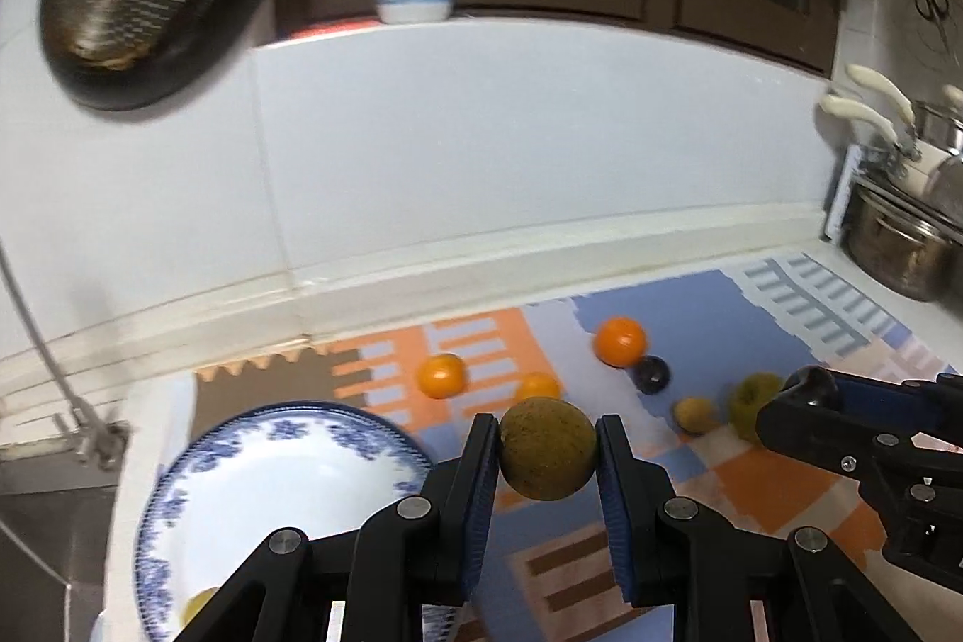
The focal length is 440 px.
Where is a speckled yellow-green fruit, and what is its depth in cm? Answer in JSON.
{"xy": [549, 453], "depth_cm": 10.0}
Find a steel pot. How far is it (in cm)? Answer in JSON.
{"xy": [899, 249], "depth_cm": 44.5}
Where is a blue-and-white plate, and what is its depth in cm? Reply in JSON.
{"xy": [312, 466], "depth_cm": 23.3}
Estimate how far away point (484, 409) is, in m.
0.292
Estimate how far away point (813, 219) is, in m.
0.557
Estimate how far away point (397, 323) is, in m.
0.360
